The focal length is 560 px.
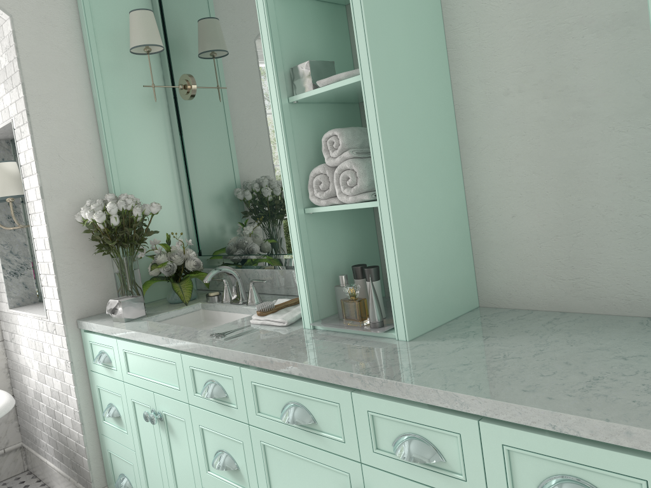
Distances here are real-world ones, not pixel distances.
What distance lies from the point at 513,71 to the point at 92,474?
9.48ft

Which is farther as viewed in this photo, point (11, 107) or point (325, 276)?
point (11, 107)

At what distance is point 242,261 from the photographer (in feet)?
10.1

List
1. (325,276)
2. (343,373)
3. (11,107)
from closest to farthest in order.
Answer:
1. (343,373)
2. (325,276)
3. (11,107)

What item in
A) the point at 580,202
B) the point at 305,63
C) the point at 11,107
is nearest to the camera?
the point at 580,202

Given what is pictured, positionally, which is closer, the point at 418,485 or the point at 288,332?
the point at 418,485

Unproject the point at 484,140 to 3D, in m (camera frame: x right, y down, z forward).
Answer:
(0.56, -0.28, 1.99)

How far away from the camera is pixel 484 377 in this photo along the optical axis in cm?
140

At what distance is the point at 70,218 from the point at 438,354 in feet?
7.32

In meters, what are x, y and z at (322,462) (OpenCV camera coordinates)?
(-0.01, 0.75, 1.74)

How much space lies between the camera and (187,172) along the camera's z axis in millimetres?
3378

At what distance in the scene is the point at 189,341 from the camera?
2.20m

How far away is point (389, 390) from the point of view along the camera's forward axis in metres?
1.49

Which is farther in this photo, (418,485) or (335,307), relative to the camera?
(335,307)

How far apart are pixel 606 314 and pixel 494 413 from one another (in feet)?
2.39

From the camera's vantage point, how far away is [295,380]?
69.8 inches

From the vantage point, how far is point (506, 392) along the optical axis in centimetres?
130

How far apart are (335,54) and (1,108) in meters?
2.06

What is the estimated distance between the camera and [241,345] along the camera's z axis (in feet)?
6.67

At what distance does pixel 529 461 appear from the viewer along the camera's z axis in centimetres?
124

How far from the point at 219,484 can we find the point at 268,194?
1.35 m

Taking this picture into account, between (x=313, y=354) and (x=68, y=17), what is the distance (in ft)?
7.92

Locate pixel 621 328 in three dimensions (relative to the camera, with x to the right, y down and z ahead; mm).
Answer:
(853, 313, 1623)
